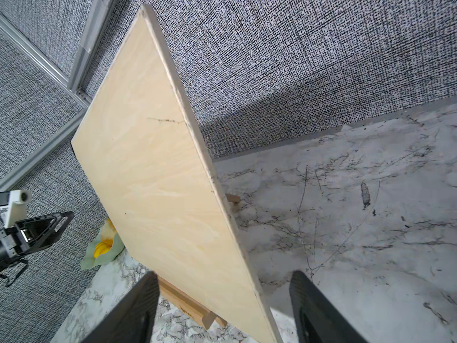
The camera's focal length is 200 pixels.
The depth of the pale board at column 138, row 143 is 0.207 m.
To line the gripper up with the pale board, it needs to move 0.092 m left.
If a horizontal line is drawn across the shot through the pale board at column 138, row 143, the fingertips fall below it.
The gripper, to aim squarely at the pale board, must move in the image up.
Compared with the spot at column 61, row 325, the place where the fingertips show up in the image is higher.
